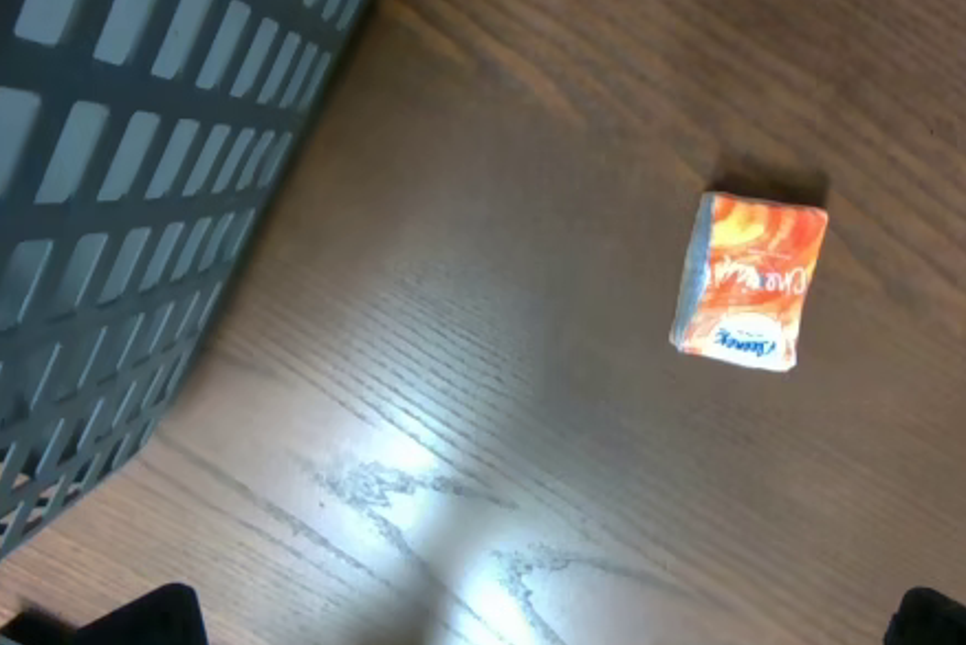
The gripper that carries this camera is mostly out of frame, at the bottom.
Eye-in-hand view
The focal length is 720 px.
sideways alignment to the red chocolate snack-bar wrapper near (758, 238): 9.7 centimetres to the right
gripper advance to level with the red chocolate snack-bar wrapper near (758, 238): 24.1 centimetres
